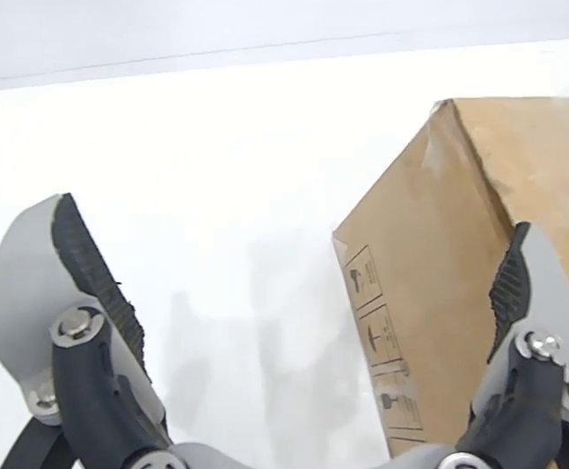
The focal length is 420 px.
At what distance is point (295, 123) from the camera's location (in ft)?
1.174

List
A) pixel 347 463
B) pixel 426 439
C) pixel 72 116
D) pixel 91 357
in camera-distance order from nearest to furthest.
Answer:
pixel 91 357 → pixel 426 439 → pixel 347 463 → pixel 72 116

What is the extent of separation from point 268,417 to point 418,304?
0.390ft

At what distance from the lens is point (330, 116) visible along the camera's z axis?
1.210ft

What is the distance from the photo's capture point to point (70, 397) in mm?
73

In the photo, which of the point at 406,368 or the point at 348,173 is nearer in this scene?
the point at 406,368

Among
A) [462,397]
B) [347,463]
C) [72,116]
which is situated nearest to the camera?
[462,397]

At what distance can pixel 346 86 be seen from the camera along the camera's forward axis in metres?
0.388

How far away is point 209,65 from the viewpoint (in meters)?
1.200

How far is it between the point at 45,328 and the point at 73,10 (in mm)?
1383

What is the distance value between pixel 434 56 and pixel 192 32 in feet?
3.254

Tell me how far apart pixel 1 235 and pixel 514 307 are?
0.952 feet

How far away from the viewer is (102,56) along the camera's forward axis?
3.697 ft

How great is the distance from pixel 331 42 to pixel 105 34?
2.232 feet

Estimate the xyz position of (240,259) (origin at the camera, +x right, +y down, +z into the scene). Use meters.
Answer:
(-0.031, 0.017, 0.300)

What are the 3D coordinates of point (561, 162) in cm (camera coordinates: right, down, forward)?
(12.5, -3.2, 17.9)

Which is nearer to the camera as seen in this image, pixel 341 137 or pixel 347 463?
pixel 347 463

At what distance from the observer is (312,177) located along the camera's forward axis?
13.41 inches

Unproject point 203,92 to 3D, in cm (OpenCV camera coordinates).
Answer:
(-6.7, -11.8, 34.6)

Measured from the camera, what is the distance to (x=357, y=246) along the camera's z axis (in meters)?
0.283

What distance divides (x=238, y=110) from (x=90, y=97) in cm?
11.4

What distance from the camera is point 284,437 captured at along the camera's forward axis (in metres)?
0.262
